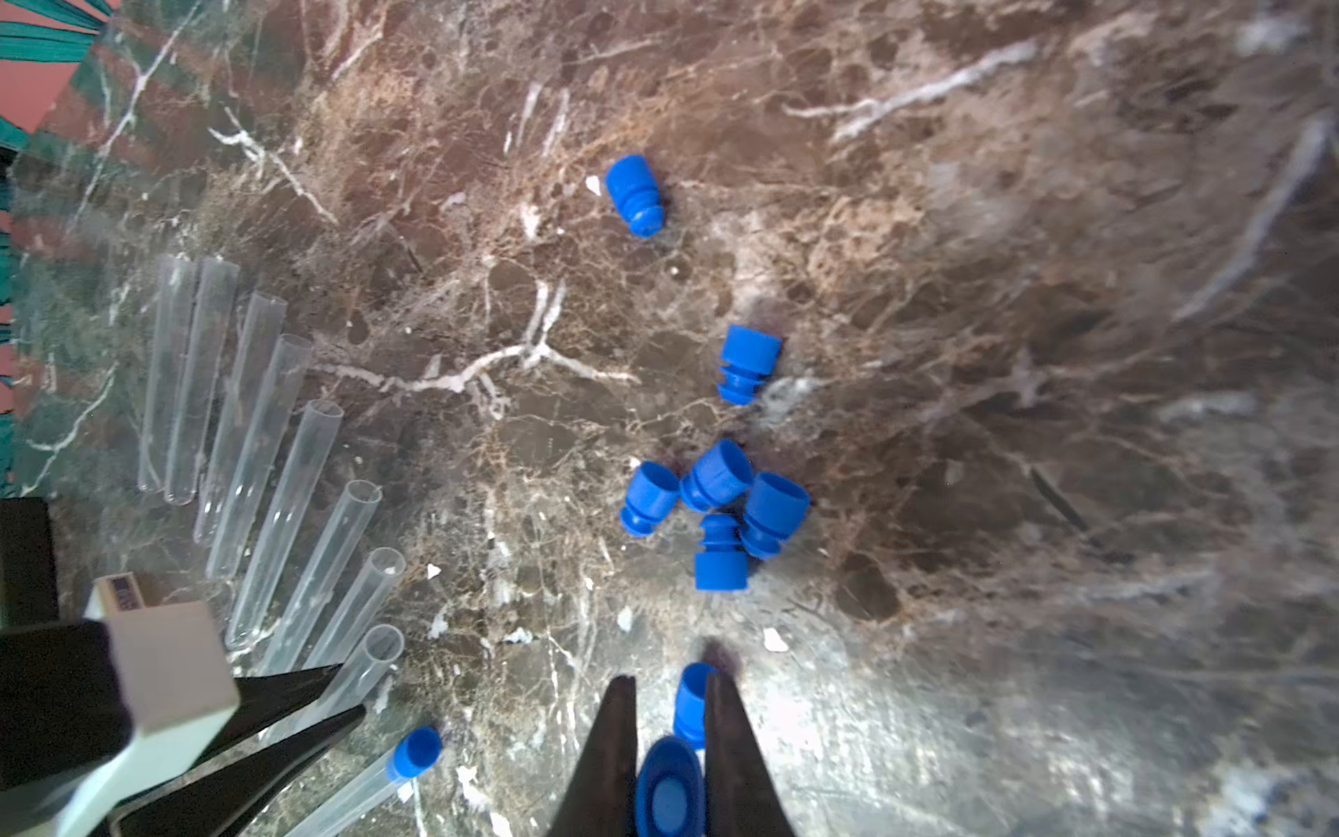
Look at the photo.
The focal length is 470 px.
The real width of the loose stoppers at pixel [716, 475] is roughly 15 mm.
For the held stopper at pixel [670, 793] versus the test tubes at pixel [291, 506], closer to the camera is the held stopper.
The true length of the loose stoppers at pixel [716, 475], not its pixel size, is 22 mm.
